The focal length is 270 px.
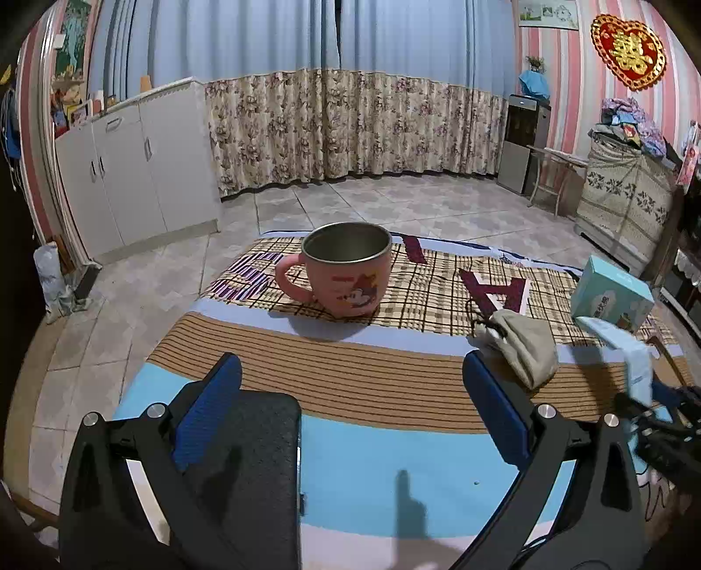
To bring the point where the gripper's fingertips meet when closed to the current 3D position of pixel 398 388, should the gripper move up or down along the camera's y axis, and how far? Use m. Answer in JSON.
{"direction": "down", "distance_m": 0.048}

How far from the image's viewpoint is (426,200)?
6.210 ft

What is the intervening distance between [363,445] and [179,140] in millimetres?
1546

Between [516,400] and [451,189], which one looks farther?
[451,189]

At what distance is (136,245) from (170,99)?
0.88m

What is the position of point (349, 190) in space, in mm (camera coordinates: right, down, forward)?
(-7, -683, 2021)

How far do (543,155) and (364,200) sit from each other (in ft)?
5.96

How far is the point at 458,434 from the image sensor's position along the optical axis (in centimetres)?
15.7

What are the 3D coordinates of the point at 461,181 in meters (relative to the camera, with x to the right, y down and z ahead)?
(1.089, -0.960, 2.388)

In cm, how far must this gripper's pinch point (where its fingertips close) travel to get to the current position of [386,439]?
8.1

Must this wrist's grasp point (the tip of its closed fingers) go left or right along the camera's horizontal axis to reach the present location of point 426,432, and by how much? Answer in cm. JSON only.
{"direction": "right", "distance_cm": 5.2}

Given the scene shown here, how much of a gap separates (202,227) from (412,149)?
1.88 metres

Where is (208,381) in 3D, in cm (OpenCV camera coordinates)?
(-4.9, 3.5, 7.9)

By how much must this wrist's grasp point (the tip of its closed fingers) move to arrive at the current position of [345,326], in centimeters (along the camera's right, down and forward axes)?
(-0.4, 0.8, 11.3)

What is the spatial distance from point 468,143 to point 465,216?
3.965 feet

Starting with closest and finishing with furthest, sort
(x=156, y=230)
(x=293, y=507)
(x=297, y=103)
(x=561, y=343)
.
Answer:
(x=293, y=507)
(x=561, y=343)
(x=156, y=230)
(x=297, y=103)

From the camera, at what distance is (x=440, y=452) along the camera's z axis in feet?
0.48

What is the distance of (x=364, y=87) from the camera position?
1782mm

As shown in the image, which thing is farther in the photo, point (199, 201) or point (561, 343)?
point (199, 201)

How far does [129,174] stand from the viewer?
1.01m

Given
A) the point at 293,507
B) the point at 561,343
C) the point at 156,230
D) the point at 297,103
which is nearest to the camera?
the point at 293,507

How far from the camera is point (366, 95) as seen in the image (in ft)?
5.99

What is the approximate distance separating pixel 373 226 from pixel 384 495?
22.2 cm

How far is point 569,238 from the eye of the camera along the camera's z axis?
59.79 inches

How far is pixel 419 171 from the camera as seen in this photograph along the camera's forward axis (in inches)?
94.36

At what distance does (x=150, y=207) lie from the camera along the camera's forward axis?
1.20 metres

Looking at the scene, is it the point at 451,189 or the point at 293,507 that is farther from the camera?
the point at 451,189
